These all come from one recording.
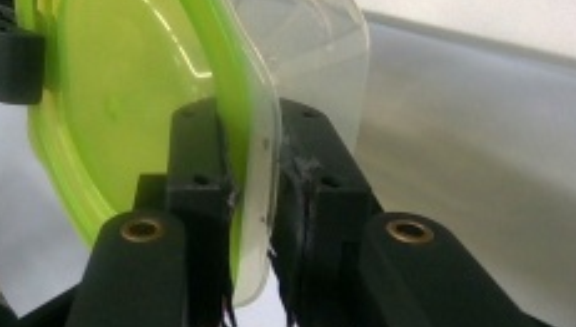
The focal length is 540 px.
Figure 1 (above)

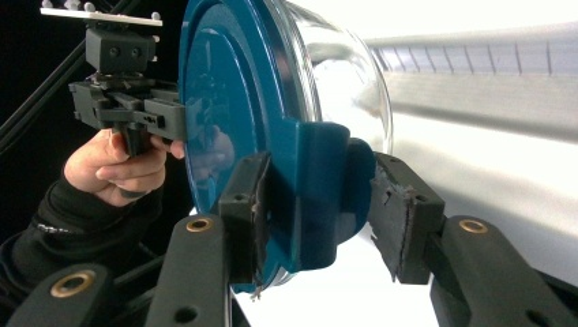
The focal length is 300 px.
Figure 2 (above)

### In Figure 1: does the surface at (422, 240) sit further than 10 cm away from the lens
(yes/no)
no

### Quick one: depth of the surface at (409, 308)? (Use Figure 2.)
The depth is 26.3 cm.

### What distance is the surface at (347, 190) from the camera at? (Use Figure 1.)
7.9 cm.

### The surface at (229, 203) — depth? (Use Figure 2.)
Roughly 6.4 cm.

